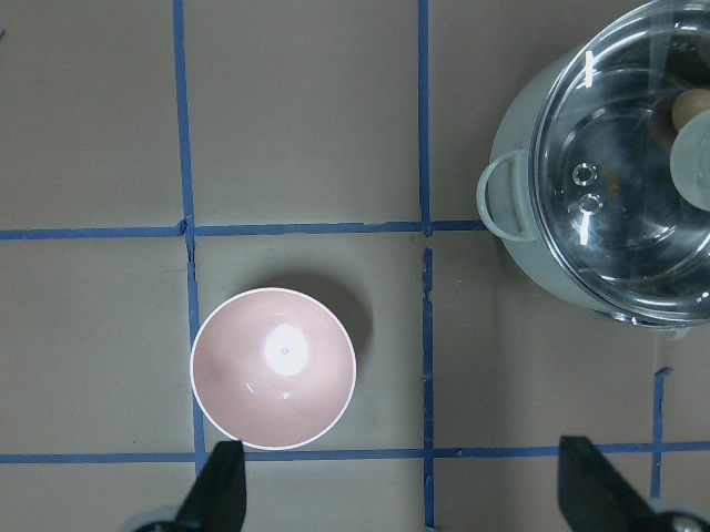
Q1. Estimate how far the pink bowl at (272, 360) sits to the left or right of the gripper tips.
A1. That's 103 mm to the left.

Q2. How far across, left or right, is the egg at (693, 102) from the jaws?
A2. 274 mm to the right, roughly.

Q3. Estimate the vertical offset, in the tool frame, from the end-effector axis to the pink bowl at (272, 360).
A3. Go 78 mm down.

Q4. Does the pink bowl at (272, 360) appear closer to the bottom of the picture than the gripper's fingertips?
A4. No.

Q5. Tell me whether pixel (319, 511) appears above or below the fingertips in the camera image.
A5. In the camera image, pixel (319, 511) is below the fingertips.

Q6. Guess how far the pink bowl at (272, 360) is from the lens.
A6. It's roughly 526 mm from the lens.

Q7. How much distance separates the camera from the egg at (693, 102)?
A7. I'd say 440 mm.

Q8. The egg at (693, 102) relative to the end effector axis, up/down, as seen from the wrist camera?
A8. I'd say 167 mm up.

